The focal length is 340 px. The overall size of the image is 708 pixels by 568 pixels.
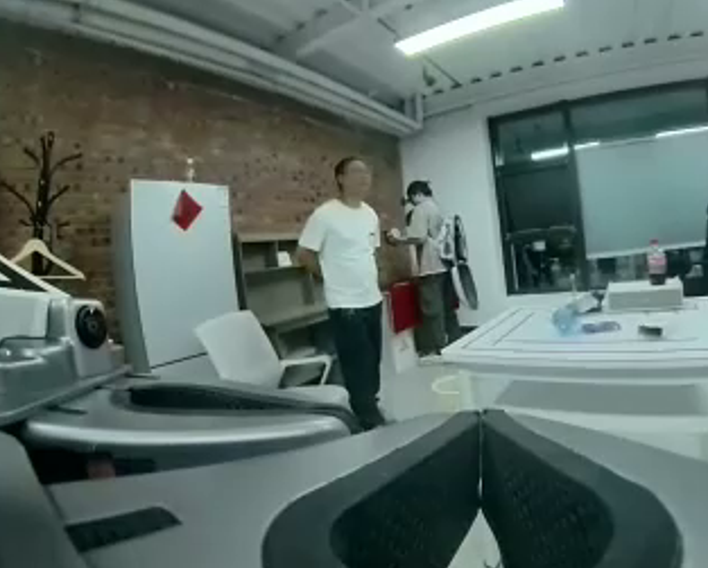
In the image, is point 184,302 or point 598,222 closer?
point 184,302

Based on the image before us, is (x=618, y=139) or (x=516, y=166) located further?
(x=516, y=166)

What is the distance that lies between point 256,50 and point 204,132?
669mm

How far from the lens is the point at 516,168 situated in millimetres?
3465

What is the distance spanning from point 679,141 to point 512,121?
1937 mm

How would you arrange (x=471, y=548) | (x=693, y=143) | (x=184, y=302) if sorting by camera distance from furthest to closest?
(x=693, y=143) > (x=184, y=302) > (x=471, y=548)

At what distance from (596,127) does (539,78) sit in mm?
850

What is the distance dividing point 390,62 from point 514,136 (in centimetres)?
168.1

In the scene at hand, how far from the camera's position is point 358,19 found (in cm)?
201.4

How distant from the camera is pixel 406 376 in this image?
2.896m

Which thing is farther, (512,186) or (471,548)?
(512,186)

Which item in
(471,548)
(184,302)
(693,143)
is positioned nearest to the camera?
(471,548)

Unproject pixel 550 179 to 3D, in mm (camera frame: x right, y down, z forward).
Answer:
(2116, -1155, 3235)

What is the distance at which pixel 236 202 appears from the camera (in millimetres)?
2610

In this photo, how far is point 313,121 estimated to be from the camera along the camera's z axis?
10.238 feet

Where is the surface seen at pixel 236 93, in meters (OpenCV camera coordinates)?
(-0.992, -1.420, 2.551)

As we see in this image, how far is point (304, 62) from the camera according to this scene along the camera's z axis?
115.21 inches

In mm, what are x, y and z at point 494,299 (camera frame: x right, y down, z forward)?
(1546, 203, 3649)

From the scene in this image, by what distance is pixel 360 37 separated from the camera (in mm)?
2527

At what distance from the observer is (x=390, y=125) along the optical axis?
358.1 cm

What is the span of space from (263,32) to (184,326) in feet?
7.447

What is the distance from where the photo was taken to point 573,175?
304.1 centimetres

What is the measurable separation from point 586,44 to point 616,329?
10.382 ft
